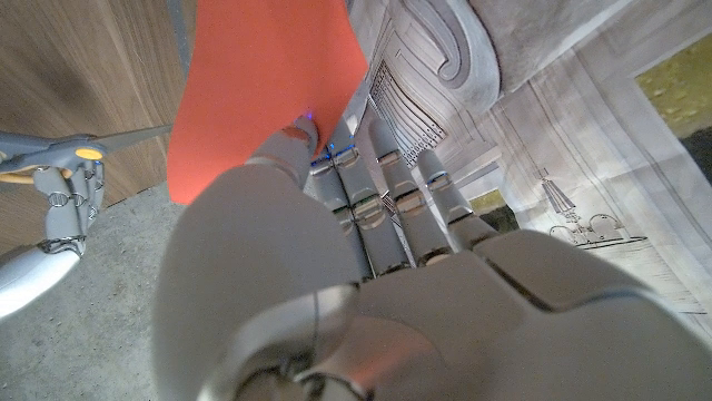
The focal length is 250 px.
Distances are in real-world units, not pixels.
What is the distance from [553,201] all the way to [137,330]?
909mm

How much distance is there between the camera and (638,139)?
0.268 meters

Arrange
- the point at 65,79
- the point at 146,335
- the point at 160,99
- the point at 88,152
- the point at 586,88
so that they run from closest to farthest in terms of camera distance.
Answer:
the point at 88,152 → the point at 586,88 → the point at 65,79 → the point at 160,99 → the point at 146,335

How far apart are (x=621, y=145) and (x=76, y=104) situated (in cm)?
74.3

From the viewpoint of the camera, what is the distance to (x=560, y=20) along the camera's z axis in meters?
0.290

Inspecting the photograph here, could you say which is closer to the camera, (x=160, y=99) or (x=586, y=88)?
(x=586, y=88)

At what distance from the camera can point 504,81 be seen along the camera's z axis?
0.361m

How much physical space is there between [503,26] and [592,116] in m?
0.154

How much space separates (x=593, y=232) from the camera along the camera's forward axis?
13.23 inches

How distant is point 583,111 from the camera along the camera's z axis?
0.295 meters

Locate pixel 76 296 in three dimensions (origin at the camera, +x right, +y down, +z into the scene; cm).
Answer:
(-64.6, 19.5, 58.2)

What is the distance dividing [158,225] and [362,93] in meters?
0.643

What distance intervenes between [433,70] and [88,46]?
19.70 inches

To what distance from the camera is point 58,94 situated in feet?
1.165

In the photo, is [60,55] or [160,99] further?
[160,99]

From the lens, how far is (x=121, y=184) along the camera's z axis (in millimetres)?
608

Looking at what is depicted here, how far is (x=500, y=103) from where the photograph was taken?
1.222 feet

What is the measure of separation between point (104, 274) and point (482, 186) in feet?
2.909

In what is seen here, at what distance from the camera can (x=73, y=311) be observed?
0.574 m

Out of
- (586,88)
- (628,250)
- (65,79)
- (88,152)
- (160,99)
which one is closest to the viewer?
(88,152)

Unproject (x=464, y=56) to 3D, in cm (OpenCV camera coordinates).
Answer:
(17.6, -21.3, 38.2)

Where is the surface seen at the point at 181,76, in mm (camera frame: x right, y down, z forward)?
(-319, -227, 468)

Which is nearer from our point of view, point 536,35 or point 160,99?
point 536,35
